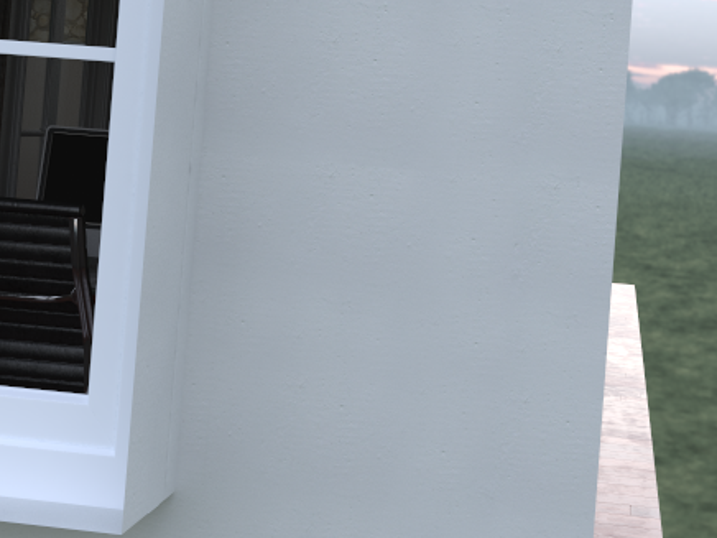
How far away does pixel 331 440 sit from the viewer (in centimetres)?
247

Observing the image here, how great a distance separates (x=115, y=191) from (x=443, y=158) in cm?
53

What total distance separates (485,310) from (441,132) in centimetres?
30

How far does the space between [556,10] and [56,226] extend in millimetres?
2223

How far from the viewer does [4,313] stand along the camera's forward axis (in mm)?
4324

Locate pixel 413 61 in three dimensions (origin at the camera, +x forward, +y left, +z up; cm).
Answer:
(239, -9, 34)

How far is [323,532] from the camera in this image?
2.49 metres

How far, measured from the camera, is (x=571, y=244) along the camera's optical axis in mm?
2370

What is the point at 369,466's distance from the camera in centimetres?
246

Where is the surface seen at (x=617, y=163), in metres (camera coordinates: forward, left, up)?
(2.35, -0.42, 0.17)

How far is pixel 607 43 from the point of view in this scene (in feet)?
7.64

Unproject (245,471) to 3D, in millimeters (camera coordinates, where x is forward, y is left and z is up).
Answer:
(2502, 186, -333)

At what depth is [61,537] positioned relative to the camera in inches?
101

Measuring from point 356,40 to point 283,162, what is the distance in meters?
0.24

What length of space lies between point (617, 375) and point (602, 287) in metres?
5.81

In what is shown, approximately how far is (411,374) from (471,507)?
0.24 metres

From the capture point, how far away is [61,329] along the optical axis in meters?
4.32

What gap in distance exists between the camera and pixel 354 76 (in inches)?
94.8
